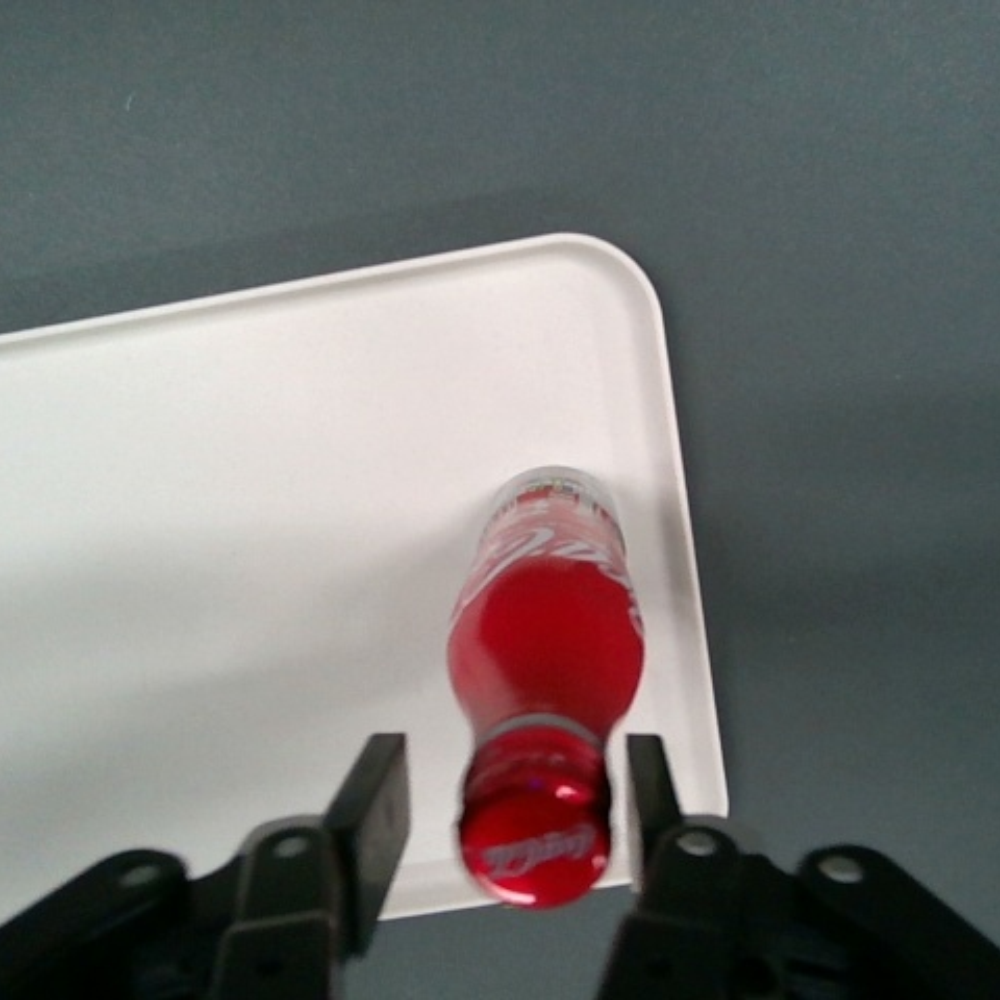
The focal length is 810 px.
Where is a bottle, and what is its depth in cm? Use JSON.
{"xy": [548, 626], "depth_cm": 17.9}
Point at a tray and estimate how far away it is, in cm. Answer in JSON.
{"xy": [178, 536], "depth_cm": 31.2}
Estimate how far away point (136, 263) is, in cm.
28.8
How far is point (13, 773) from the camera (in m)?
0.336
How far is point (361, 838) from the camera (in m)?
0.117
